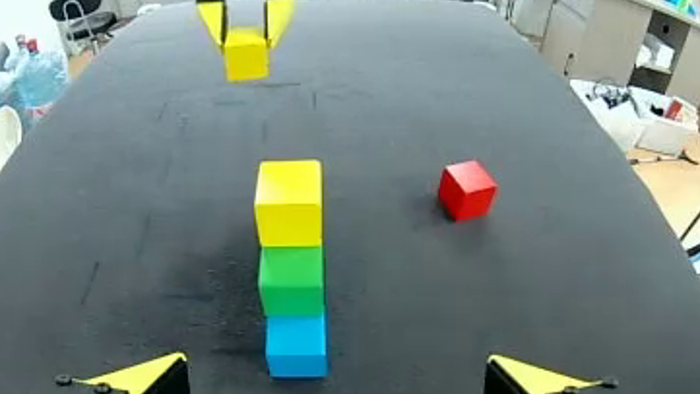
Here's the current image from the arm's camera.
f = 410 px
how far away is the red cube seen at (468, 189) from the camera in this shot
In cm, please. Close to 27.9 cm.
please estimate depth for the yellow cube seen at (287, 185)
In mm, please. About 194 mm from the camera.
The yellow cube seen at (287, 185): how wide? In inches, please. Just about 1.2 in.
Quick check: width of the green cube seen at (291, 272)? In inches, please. I'd put it at 1.2 in.
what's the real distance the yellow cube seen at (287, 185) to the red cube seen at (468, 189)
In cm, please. I get 14.5 cm.
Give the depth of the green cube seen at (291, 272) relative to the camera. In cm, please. Maybe 19.5 cm.
